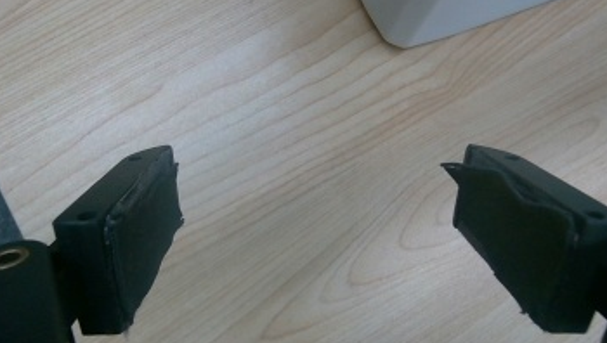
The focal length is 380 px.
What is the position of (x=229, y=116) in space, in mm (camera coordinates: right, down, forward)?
(-38, -28, 192)

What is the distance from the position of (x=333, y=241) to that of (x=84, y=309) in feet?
0.411

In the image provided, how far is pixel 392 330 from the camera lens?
0.175m

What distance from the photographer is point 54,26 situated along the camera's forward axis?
19.6 centimetres

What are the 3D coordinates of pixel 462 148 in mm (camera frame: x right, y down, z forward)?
(82, -12, 197)

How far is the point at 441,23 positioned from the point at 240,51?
0.102 metres

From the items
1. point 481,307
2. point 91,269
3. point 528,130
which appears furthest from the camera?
point 528,130

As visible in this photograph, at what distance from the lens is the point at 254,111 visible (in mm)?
193

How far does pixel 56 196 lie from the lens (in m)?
0.177

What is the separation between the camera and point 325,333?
0.173 metres

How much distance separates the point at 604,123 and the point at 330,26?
6.12 inches

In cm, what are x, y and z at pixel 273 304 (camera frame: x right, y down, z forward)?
(-1.4, 6.2, 17.4)

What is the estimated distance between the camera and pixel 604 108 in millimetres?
207

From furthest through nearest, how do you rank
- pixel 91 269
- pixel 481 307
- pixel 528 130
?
pixel 528 130 → pixel 481 307 → pixel 91 269

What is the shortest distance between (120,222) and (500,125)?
0.193m

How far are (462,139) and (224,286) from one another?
140 mm

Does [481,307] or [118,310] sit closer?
[118,310]

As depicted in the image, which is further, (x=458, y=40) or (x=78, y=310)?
(x=458, y=40)

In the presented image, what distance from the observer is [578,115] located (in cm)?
20.5

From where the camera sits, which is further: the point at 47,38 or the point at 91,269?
the point at 47,38

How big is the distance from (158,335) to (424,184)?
145 millimetres

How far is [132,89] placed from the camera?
7.54 inches

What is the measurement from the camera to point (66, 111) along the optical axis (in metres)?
0.187
